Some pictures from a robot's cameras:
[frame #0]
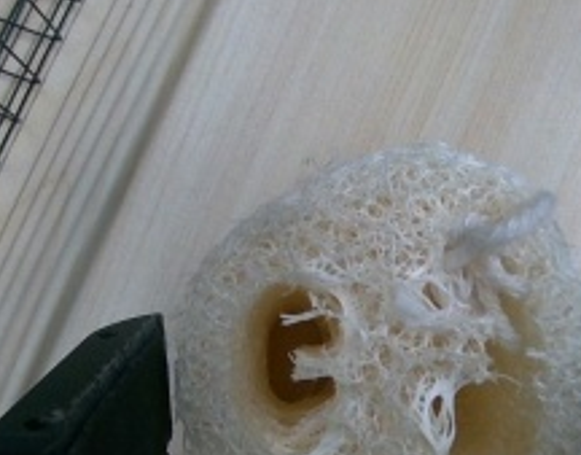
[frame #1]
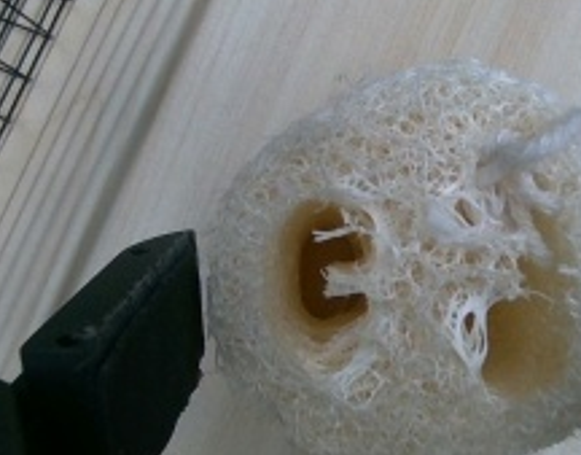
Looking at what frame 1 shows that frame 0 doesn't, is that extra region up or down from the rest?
down
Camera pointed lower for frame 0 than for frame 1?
no
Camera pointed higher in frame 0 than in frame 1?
yes
